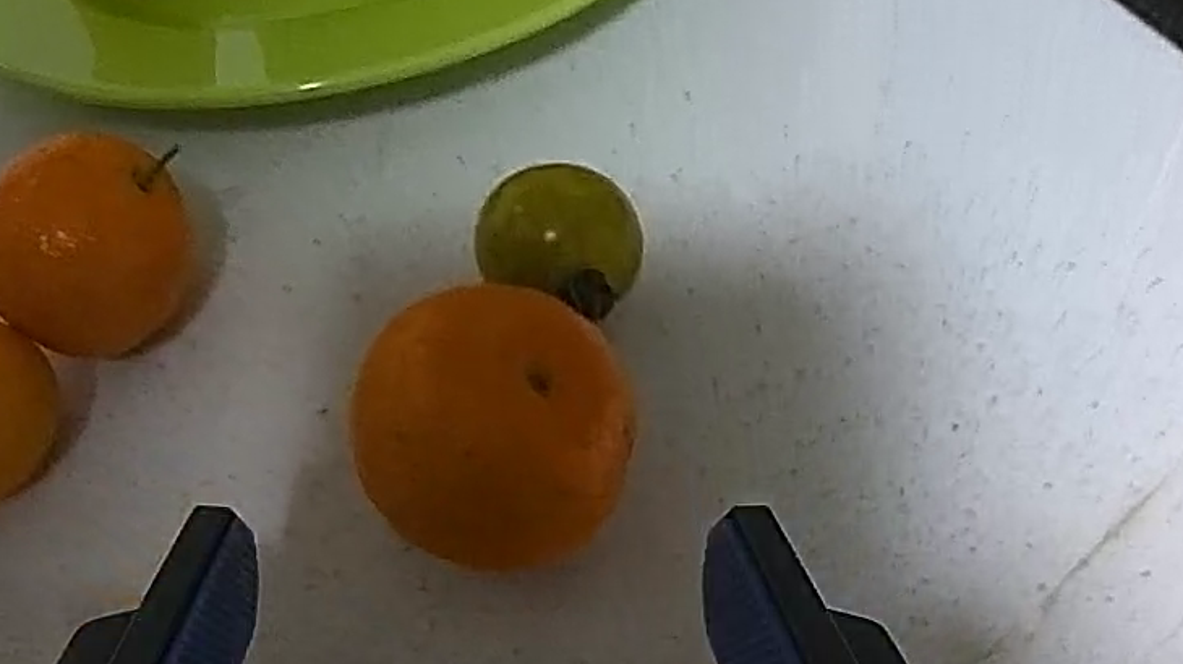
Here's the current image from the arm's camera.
Do you know how wide the orange at pixel 486,412 is? A rough figure will do. Don't use digits. Four centimetres.
Depth reading at the orange at pixel 486,412? A rough figure will do. Don't use digits. Thirteen centimetres.
Using depth, how far is the orange at pixel 486,412 from the green plate at pixel 271,17? A rough figure will do. Don't use digits. Fourteen centimetres.
